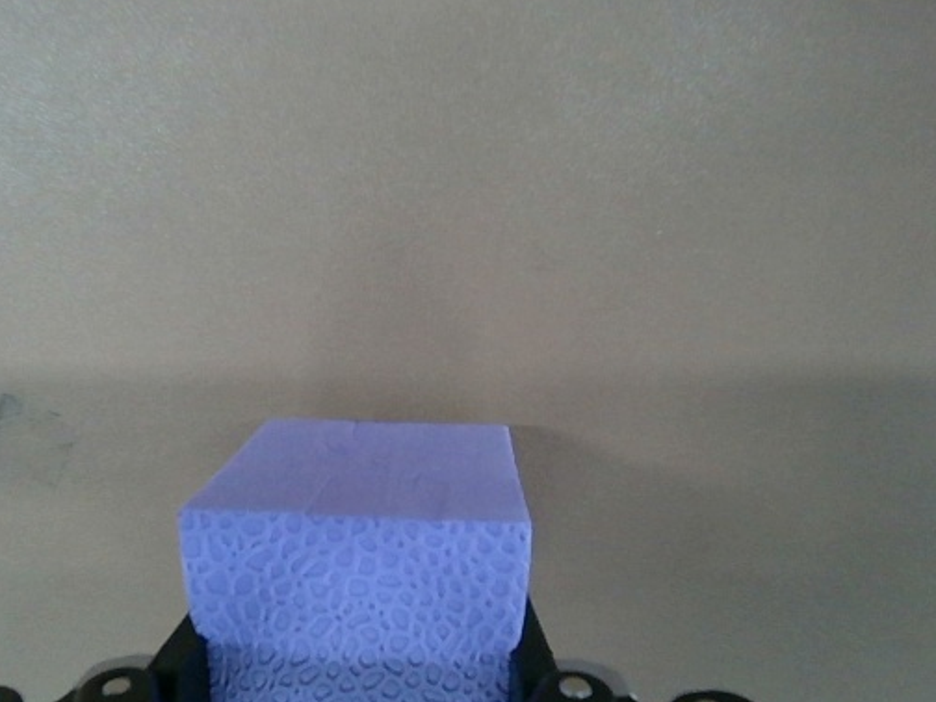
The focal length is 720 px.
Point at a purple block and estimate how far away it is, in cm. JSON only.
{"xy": [357, 550], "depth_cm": 11.7}
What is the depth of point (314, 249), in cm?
18.6
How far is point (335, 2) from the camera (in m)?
0.175
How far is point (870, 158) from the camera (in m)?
0.173
